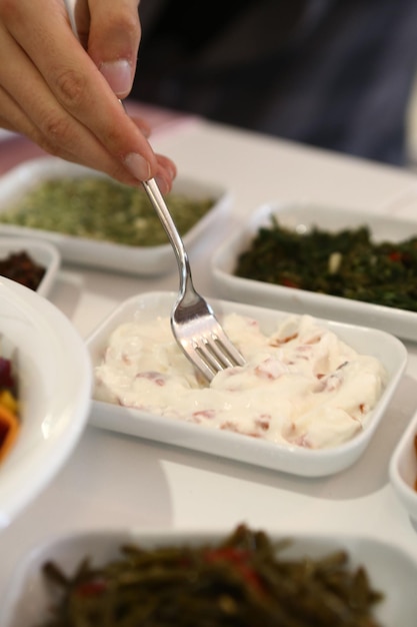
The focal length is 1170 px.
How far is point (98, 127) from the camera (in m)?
0.542
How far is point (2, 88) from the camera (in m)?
0.562
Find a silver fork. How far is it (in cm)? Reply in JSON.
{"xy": [194, 306], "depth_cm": 56.3}
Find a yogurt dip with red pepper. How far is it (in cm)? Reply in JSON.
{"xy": [254, 392], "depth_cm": 50.4}
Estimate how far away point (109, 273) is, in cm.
65.8
